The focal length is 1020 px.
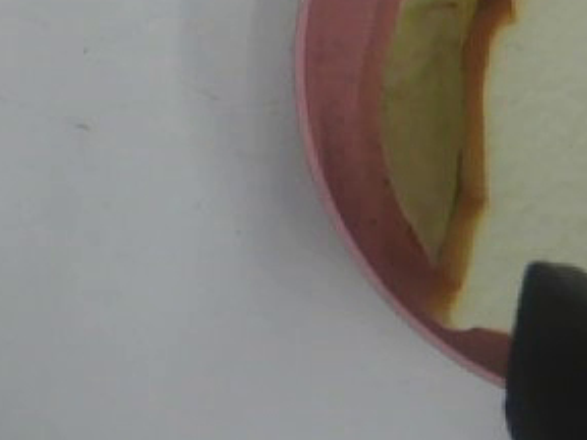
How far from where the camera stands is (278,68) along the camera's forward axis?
34.3 centimetres

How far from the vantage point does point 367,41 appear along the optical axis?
338 millimetres

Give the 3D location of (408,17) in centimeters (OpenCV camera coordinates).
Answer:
(3.8, -6.7, 33.3)

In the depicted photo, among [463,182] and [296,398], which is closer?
[463,182]

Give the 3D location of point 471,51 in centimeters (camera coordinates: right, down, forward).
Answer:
(5.4, -5.1, 30.8)

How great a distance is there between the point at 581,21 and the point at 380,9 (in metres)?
0.065

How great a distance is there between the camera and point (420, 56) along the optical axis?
1.085ft

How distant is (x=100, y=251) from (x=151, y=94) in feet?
0.179

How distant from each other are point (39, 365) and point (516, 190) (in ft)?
0.527

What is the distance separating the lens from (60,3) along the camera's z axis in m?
0.332

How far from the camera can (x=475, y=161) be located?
30.8cm

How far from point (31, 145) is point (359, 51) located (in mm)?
114

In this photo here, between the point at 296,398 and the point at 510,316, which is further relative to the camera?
the point at 296,398

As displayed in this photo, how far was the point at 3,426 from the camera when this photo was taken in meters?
0.335

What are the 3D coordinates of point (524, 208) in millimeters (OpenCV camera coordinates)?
(68, -4, 309)

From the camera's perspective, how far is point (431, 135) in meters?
0.331

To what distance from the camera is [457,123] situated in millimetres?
312

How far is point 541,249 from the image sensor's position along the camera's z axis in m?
0.311

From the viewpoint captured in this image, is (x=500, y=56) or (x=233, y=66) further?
(x=233, y=66)

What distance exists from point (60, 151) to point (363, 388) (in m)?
0.127
